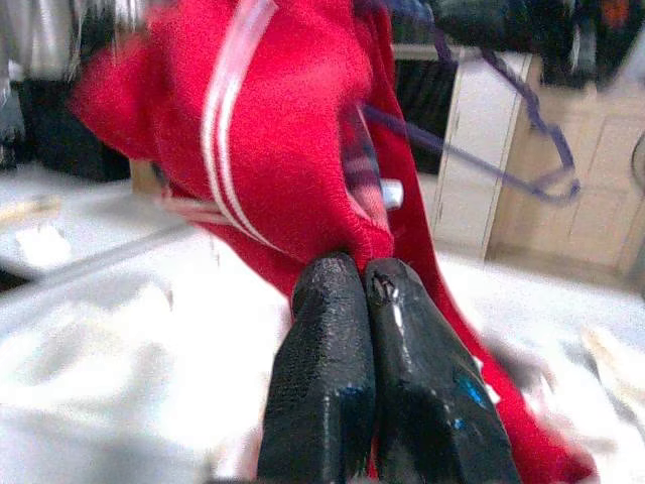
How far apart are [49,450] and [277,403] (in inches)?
11.25

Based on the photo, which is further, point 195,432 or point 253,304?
point 253,304

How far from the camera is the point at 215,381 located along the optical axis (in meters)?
0.305

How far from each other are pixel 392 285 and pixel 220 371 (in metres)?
0.275

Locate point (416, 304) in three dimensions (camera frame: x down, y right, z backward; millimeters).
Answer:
(10, 15, -71)

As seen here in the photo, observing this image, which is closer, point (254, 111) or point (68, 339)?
point (254, 111)

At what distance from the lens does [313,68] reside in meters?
0.115

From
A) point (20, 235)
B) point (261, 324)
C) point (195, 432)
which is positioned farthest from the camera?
point (20, 235)

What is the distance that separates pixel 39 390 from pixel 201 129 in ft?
0.938

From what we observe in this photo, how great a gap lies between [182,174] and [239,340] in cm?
26.5

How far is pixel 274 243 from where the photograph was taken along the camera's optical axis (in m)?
0.109

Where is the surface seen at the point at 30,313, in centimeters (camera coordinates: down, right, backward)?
(6.9, -29.4, -40.6)

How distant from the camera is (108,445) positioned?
266mm

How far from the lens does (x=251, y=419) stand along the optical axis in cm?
27.6

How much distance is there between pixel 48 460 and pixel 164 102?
0.846ft

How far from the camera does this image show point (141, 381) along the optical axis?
0.976 feet

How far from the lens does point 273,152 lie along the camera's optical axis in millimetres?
98

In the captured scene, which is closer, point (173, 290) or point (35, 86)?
point (173, 290)

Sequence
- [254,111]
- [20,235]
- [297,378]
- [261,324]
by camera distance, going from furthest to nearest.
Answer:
[20,235]
[261,324]
[254,111]
[297,378]

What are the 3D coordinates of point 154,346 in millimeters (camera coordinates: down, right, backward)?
(82, -138, -328)

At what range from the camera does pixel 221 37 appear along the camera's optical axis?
11.2 cm

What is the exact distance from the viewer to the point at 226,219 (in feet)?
0.394

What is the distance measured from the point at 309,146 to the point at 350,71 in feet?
0.124
